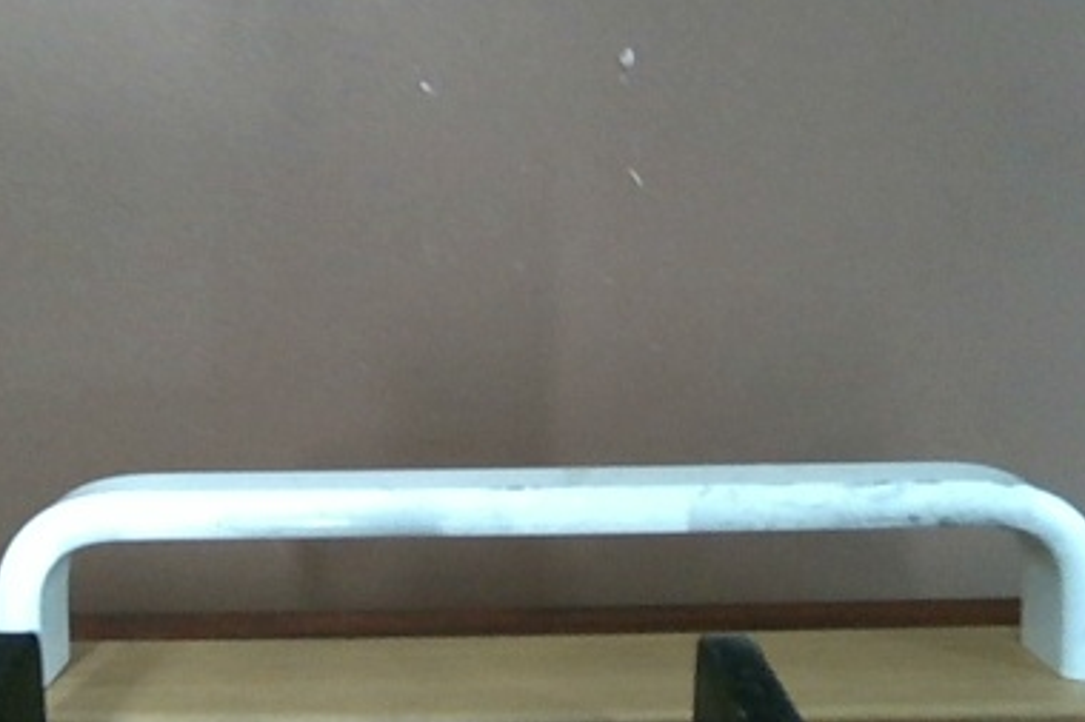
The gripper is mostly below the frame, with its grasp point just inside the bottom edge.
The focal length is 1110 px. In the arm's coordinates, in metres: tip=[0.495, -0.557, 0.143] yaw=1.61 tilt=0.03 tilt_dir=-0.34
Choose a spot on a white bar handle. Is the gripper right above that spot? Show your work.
White bar handle: at (424, 503)
Spot straight below the gripper: (373, 698)
Offset right in the image ≈ 0.008 m
Offset up in the image ≈ 0.027 m
Image right, in the arm's axes = (cos(yaw), sin(yaw)) = (cos(1.61), sin(1.61)) = (-0.039, 0.999)
Image up, in the arm's axes = (-sin(yaw), cos(yaw)) = (-0.999, -0.039)
Move = offset right × image right + offset up × image up = 0.008 × (-0.039, 0.999) + 0.027 × (-0.999, -0.039) = (-0.027, 0.007) m
New position = tip + move = (0.495, -0.557) + (-0.027, 0.007) = (0.468, -0.550) m
Distance to move = √((-0.027)² + 0.007²) = 0.028 m
Lined up (within 0.02 m)? 0.028 ≥ 0.02, so no
